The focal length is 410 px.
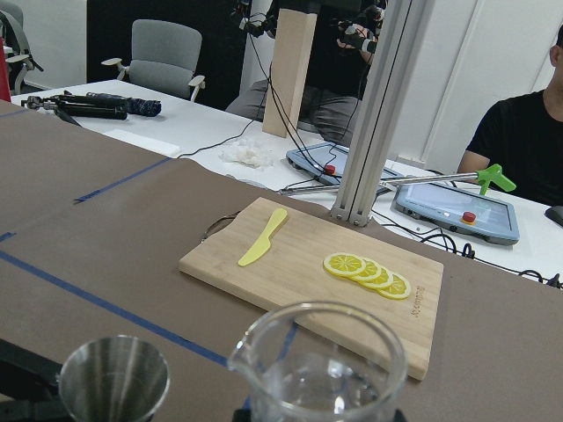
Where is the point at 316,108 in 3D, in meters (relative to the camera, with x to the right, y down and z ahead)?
(0.139, -0.417, 1.677)

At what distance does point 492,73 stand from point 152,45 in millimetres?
2005

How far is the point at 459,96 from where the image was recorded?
232.7cm

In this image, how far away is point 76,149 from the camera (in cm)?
81.9

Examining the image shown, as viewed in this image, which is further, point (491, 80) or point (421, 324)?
point (491, 80)

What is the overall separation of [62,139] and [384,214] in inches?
29.69

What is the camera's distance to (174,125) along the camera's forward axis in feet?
4.37

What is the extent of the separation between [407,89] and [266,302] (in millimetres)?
375

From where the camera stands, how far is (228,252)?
1.878ft

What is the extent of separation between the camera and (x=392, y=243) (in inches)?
27.22

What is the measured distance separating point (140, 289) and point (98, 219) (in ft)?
0.58

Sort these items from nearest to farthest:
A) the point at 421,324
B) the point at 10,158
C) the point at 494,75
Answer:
1. the point at 421,324
2. the point at 10,158
3. the point at 494,75

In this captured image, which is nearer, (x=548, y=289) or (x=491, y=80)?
(x=548, y=289)

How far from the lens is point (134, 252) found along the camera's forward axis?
0.57 metres

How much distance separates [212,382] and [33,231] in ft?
1.16

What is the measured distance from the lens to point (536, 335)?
1.820 ft

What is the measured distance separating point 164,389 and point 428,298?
17.32 inches

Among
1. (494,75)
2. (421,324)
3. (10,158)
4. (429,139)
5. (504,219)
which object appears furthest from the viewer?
(429,139)

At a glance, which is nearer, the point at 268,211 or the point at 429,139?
the point at 268,211

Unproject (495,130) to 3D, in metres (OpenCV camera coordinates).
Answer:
(0.778, -0.289, 1.483)

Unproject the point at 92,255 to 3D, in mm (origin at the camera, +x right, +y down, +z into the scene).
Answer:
(-255, 62, 548)

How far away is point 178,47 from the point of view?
8.324 feet

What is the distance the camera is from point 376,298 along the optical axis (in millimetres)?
539
